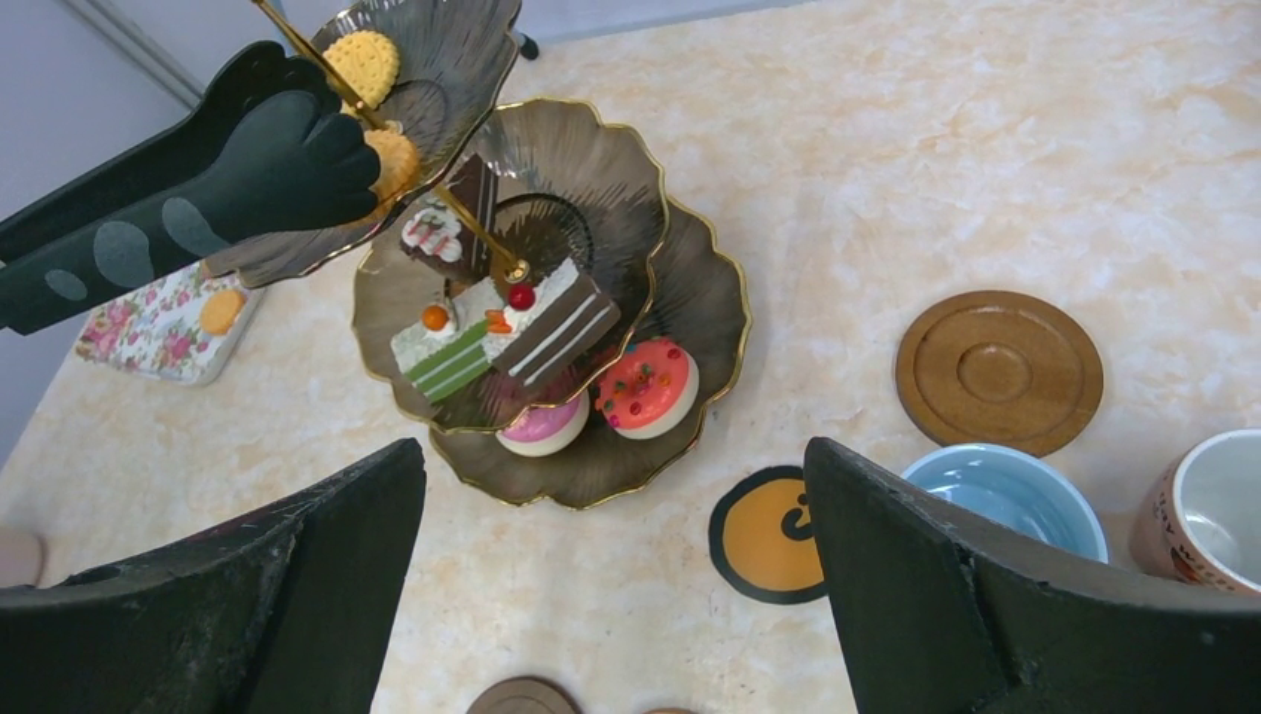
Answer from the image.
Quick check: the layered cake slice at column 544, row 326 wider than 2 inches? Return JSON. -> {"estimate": true}
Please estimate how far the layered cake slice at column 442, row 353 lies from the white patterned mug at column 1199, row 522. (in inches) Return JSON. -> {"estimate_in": 15.3}
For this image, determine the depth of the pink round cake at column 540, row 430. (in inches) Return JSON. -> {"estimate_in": 16.6}
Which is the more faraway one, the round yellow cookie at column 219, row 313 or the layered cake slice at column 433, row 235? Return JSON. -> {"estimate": "round yellow cookie"}
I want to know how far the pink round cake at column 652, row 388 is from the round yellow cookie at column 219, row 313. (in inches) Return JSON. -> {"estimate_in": 18.9}
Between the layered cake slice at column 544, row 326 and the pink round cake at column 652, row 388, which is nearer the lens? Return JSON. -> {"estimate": "layered cake slice"}
